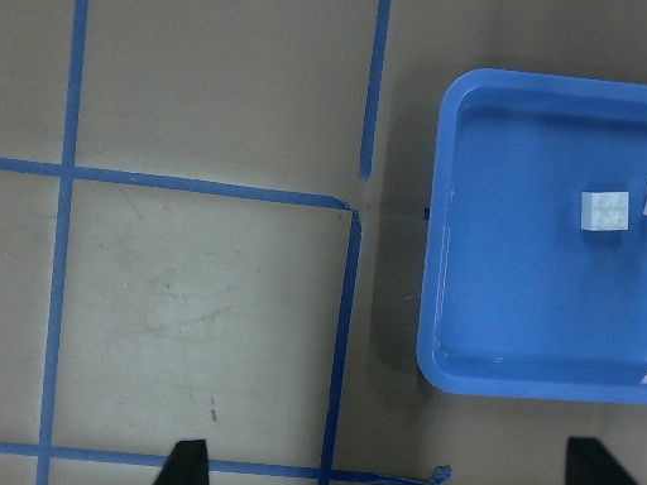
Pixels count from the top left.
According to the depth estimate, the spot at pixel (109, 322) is 49 cm from the camera.
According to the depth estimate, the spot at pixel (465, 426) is 51 cm from the camera.
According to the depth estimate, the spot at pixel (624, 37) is 47 cm from the camera.
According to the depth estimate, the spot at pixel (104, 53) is 46 cm from the camera.
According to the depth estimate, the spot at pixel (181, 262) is 48 cm from the camera.
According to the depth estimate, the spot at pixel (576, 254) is 49 cm from the camera.
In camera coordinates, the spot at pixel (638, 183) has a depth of 48 cm.
